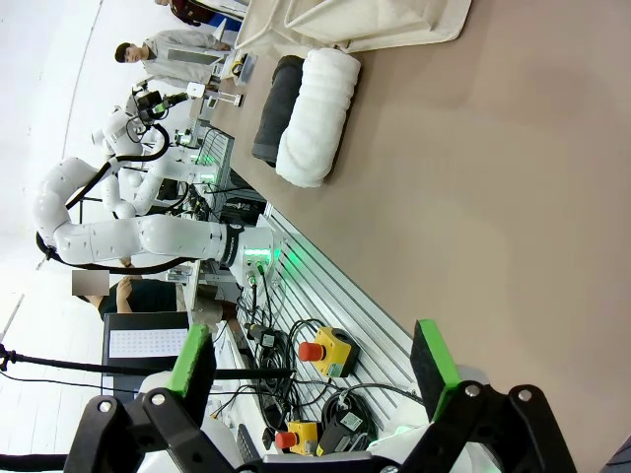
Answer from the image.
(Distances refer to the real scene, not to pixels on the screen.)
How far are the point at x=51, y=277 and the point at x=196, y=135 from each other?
2.65 m
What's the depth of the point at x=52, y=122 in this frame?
Close to 3.90 m.
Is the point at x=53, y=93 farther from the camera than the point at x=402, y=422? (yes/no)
yes
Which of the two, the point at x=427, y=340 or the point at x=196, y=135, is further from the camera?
The point at x=196, y=135 is the more distant one.
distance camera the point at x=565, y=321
Approximately 0.22 m.
